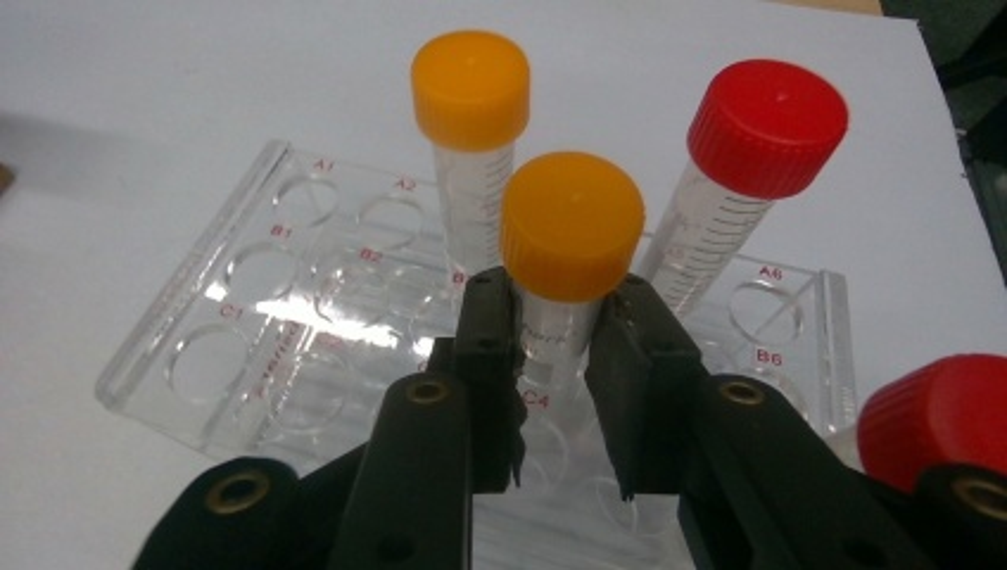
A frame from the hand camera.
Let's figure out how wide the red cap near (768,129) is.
1.9 cm.
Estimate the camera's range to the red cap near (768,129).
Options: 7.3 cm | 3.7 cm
7.3 cm
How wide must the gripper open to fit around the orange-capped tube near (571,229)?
1.5 cm.
